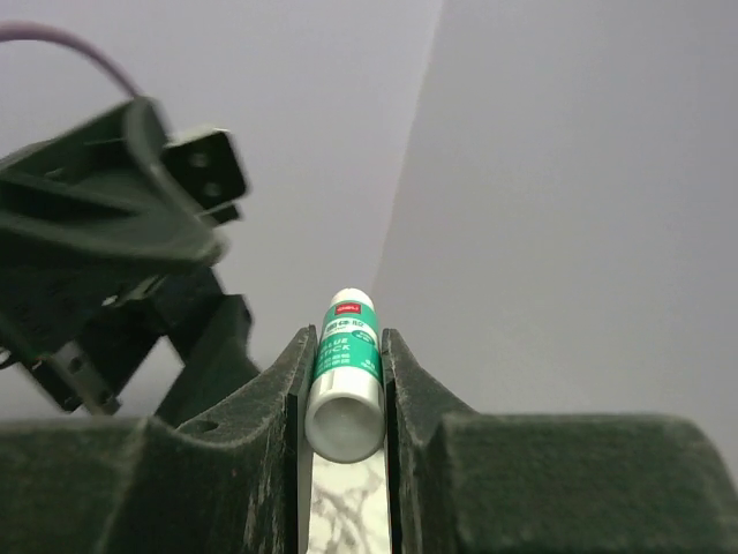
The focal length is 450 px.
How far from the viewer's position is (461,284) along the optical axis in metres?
0.74

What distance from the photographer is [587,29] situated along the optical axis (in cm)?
54.4

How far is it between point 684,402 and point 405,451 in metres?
0.56

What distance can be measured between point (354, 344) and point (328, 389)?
0.02 m

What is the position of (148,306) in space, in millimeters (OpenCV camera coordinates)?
(-104, 12, 207)

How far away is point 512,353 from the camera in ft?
2.20

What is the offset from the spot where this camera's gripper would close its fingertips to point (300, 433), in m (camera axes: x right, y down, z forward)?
(-0.010, 0.015, -0.047)

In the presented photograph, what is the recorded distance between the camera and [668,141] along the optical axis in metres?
0.49

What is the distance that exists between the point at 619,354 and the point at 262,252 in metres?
0.53

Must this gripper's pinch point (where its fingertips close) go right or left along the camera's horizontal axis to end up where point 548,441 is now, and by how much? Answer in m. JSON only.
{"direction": "right", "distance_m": 0.019}

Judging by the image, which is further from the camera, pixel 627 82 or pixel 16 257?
pixel 627 82

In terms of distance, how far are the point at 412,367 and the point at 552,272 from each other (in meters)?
0.56

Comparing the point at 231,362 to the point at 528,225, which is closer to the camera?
the point at 231,362

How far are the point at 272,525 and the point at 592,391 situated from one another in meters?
0.59

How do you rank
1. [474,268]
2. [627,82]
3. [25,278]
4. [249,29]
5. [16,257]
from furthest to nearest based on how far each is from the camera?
[474,268], [249,29], [627,82], [25,278], [16,257]

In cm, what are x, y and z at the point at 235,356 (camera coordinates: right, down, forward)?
(-6.4, 3.6, 21.3)

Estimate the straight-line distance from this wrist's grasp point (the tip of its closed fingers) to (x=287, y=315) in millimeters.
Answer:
689

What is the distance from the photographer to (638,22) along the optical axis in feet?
1.64

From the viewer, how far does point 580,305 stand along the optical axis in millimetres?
583

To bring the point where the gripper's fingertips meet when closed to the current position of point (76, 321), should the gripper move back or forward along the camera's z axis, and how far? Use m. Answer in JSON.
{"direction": "forward", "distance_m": 0.022}

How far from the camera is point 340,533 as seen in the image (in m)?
0.60

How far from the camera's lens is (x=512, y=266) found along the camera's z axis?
66.0 cm

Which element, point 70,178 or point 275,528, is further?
point 70,178

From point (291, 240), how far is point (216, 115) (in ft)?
0.75

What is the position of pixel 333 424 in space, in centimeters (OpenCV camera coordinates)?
(-0.9, 3.3, 10.5)

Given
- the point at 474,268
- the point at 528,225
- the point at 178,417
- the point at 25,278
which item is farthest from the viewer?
the point at 474,268

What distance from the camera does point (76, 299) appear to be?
17.1 centimetres
